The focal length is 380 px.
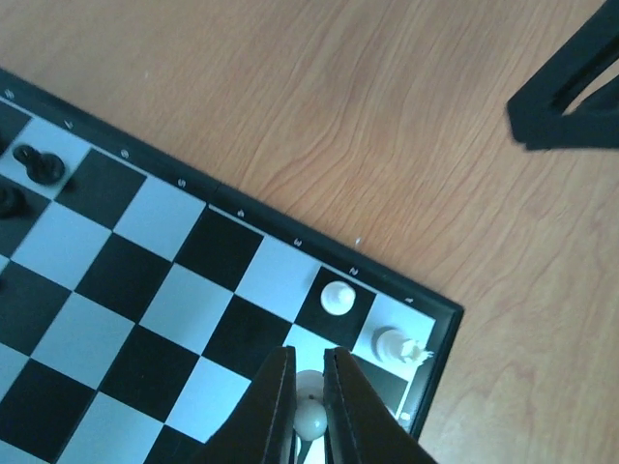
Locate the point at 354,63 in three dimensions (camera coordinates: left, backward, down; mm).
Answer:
(-30, -236, -106)

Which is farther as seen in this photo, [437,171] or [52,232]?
[437,171]

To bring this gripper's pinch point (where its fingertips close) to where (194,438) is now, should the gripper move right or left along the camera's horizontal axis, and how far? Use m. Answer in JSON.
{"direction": "left", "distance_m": 0.050}

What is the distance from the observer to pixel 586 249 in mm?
232

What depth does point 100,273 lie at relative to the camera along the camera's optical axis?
17.3 centimetres

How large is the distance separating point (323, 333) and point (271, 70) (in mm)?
155

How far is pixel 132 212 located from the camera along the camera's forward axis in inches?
7.13

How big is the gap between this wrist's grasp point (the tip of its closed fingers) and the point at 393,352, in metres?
0.089

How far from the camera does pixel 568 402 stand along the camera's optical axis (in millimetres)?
209

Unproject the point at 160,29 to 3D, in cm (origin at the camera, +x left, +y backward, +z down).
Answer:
(8.6, -22.1, -12.0)

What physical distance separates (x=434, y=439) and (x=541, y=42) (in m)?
0.268

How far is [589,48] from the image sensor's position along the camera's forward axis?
0.333 ft

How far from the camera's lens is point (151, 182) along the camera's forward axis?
0.186m

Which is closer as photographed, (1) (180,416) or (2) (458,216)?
(1) (180,416)

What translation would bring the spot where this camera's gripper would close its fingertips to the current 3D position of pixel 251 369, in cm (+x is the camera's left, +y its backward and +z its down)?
(2.6, -7.8, 2.8)

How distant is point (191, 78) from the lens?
0.218 m

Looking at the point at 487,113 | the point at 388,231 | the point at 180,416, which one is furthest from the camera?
the point at 487,113

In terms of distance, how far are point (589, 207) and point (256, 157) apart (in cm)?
21.2

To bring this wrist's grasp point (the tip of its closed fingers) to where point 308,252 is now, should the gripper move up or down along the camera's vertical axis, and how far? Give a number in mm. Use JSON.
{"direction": "up", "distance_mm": 25}

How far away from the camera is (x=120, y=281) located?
0.173 meters

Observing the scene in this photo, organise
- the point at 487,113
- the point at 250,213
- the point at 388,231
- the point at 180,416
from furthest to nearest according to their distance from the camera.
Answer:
1. the point at 487,113
2. the point at 388,231
3. the point at 250,213
4. the point at 180,416

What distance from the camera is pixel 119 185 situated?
7.21 inches

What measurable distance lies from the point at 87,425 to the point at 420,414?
14.9 centimetres

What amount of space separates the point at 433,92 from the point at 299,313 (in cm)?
16.4

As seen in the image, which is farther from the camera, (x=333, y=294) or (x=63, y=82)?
(x=63, y=82)

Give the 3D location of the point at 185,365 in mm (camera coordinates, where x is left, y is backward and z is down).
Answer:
(55, -170, 60)
